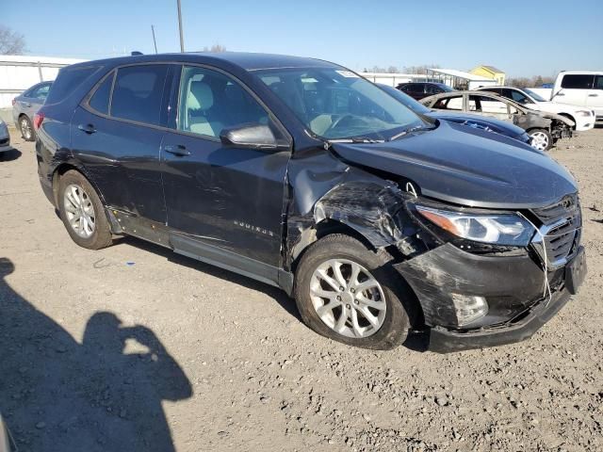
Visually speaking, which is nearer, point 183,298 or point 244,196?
point 244,196

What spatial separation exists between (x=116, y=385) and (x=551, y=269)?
102 inches

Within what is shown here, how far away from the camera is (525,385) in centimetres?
276

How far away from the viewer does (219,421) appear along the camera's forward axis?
8.19 feet

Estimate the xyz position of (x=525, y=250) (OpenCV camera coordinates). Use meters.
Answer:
(1.23, 0.14, 2.57)

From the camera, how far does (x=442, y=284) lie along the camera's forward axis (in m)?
2.57

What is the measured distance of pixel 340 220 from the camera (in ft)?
9.37

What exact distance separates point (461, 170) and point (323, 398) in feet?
5.07

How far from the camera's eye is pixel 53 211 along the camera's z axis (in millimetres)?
6211

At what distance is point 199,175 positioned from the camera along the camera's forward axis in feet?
11.3

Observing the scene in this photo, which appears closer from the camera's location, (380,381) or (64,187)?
(380,381)

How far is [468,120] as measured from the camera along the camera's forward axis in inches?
325

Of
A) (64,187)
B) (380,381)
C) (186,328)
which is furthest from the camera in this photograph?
(64,187)

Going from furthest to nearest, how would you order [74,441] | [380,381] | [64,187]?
[64,187]
[380,381]
[74,441]

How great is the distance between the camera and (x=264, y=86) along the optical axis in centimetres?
330

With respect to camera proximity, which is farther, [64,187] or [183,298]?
[64,187]

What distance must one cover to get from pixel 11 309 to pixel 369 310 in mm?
2764

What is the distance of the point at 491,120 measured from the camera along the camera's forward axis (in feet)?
27.8

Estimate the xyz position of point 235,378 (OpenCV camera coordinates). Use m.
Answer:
(-0.40, 0.93, 2.86)

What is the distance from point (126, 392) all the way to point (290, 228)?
4.52 feet

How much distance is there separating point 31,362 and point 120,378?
25.0 inches

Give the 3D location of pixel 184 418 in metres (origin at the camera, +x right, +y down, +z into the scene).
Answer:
(-0.63, 1.03, 2.52)

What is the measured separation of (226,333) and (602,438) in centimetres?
228
